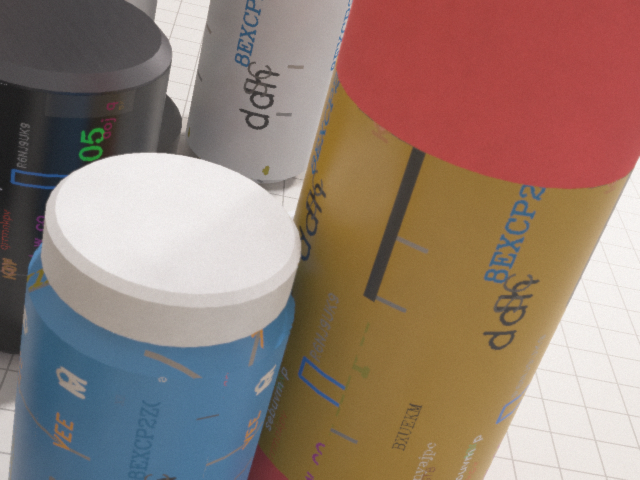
Q: Which is closer: the jar near (152, 323), the spot at (362, 366)?
A: jar near (152, 323)
Q: What distance separates the spot at (524, 430) from the camera? Report lengths in m. Number only.
A: 0.380
Q: The spot at (597, 207) — depth? Report lengths in m. Number only.
A: 0.228
Q: How far away from the viewer does the spot at (143, 404) sit? Report lengths in m. Number only.
A: 0.221
Q: distance from camera to the spot at (404, 221)? Report lengths in m. Number only.
A: 0.226
Q: Tell me how far into the scene the spot at (118, 410) sits, measured from the camera. Report lengths in m. Number only.
A: 0.223
Q: What is the depth value of the spot at (623, 58)? Report lengths in m. Number only.
A: 0.201
